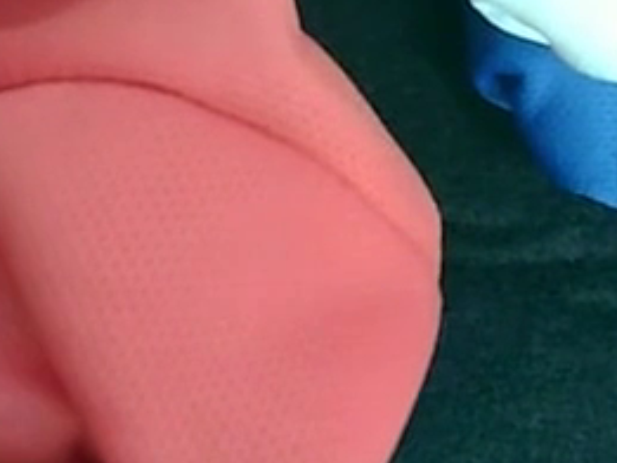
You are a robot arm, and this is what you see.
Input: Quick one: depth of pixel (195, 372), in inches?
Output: 4.8 inches, roughly.
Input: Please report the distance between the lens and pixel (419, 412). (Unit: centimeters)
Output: 18.3 centimeters from the camera.
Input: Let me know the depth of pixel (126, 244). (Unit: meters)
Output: The depth is 0.121 meters.
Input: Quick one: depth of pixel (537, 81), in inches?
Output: Roughly 6.6 inches.
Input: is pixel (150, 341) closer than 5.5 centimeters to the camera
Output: No
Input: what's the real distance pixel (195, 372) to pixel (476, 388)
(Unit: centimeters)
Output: It comes to 7.8 centimeters.
